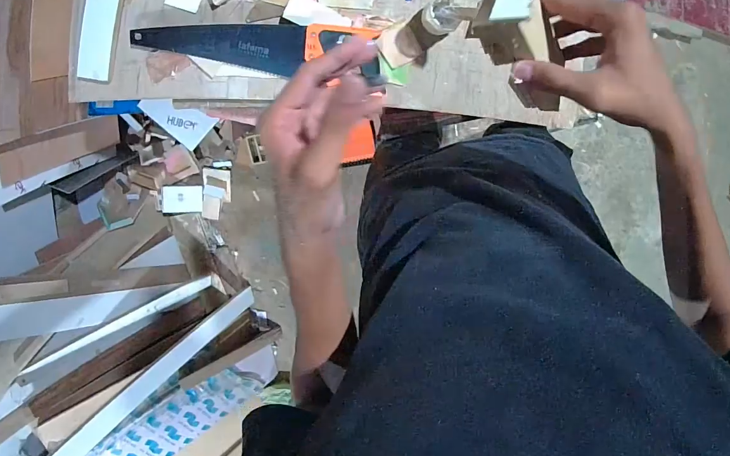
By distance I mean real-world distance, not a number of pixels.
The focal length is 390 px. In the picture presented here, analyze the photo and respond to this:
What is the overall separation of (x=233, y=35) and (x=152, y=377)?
1281mm

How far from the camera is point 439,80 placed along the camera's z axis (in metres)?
0.655

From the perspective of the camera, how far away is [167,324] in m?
1.504

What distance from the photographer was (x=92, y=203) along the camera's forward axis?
1.345 m

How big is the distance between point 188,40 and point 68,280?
1019mm

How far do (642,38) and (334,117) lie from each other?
8.52 inches

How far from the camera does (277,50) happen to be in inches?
25.15

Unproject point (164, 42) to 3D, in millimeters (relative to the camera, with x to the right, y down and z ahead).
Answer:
(-415, -355, 642)

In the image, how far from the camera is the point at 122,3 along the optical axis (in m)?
0.598

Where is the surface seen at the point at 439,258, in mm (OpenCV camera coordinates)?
(65, 27, 338)

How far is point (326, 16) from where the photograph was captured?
599 mm

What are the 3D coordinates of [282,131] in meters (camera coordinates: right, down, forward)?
(-0.058, -0.065, 0.260)

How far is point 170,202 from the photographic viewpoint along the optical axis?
4.904 ft

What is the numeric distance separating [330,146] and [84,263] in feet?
4.678

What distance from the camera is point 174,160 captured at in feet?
4.871

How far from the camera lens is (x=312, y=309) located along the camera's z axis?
32.2 centimetres
